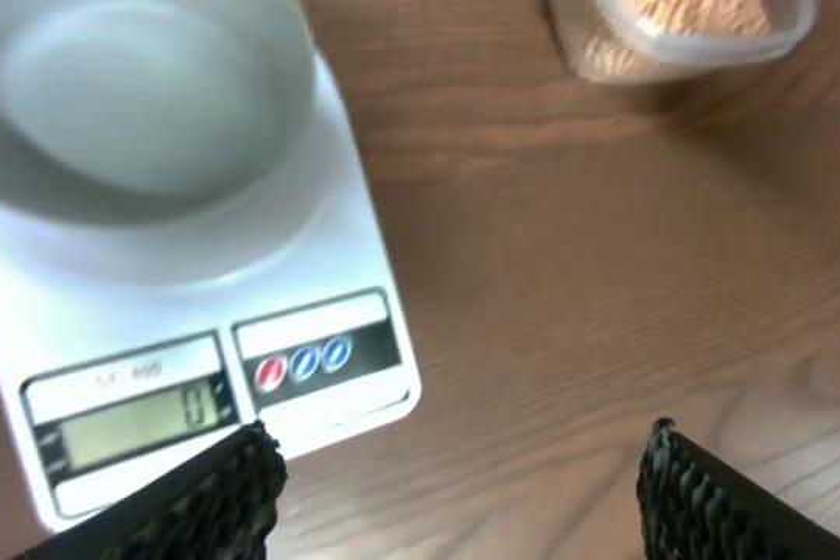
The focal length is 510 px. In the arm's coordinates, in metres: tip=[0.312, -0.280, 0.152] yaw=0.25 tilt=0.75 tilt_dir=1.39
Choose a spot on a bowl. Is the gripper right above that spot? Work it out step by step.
Bowl: pixel (136, 94)
Going straight down, the gripper lands at: (343, 417)
Gap right in the image ~ -0.092 m
Gap up in the image ~ 0.124 m
Image right, in the arm's axes = (cos(yaw), sin(yaw)) = (cos(0.25), sin(0.25)) = (0.969, 0.247)
Image up, in the arm's axes = (-sin(yaw), cos(yaw)) = (-0.247, 0.969)
Move = gap right * image right + gap up * image up = -0.092 * (0.969, 0.247) + 0.124 * (-0.247, 0.969) = (-0.120, 0.097) m
Goal = tip + move = (0.312, -0.280) + (-0.120, 0.097) = (0.192, -0.183) m
Length of the move = sqrt((-0.120)**2 + 0.097**2) = 0.154 m
Lined up (within 0.02 m)? 0.154 >= 0.02, so no
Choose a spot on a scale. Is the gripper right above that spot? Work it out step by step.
Scale: pixel (344, 234)
Going straight down, the gripper lands at: (343, 417)
Gap right in the image ~ -0.007 m
Gap up in the image ~ 0.082 m
Image right, in the arm's axes = (cos(yaw), sin(yaw)) = (cos(0.25), sin(0.25)) = (0.969, 0.247)
Image up, in the arm's axes = (-sin(yaw), cos(yaw)) = (-0.247, 0.969)
Move = gap right * image right + gap up * image up = -0.007 * (0.969, 0.247) + 0.082 * (-0.247, 0.969) = (-0.027, 0.078) m
Goal = tip + move = (0.312, -0.280) + (-0.027, 0.078) = (0.285, -0.202) m
Length of the move = sqrt((-0.027)**2 + 0.078**2) = 0.083 m
Lined up (within 0.02 m)? 0.083 >= 0.02, so no
